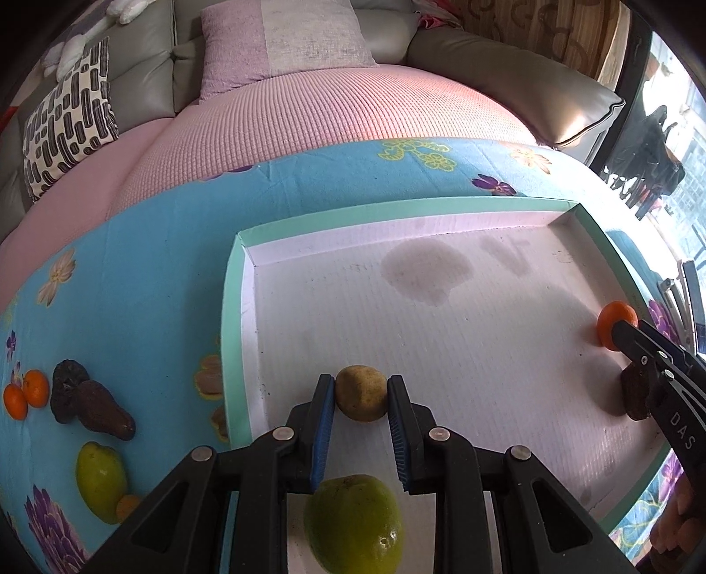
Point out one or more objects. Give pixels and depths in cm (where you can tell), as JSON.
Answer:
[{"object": "blue flowered cloth", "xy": [155, 287], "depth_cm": 15.7}, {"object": "green mango-like fruit", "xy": [100, 479]}, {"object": "white tray", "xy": [486, 353], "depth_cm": 13.8}, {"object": "yellowish-brown round fruit", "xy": [362, 398], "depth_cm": 10.6}]

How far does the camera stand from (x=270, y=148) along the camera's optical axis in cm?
26.4

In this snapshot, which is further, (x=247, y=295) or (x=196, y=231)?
(x=196, y=231)

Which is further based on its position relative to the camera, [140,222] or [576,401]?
[140,222]

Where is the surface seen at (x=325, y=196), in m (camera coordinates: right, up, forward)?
(-0.025, 0.089, 0.195)

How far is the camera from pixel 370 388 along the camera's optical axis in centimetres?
10.8

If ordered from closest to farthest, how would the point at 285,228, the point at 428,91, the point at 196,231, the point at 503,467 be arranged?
1. the point at 503,467
2. the point at 285,228
3. the point at 196,231
4. the point at 428,91

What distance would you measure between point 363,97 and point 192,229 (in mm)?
307

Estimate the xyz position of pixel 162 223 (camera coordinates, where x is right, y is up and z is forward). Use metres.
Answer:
(-0.173, 0.078, 0.185)

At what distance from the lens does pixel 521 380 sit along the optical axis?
0.427 ft

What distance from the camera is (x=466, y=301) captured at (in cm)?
15.4

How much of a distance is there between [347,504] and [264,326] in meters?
0.10

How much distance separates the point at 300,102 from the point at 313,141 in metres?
0.11

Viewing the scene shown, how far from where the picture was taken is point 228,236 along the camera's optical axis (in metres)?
0.18

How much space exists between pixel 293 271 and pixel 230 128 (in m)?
0.28

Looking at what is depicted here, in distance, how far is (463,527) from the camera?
1.61 inches

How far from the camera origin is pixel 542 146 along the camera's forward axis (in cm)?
34.4

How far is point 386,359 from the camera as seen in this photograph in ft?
0.45
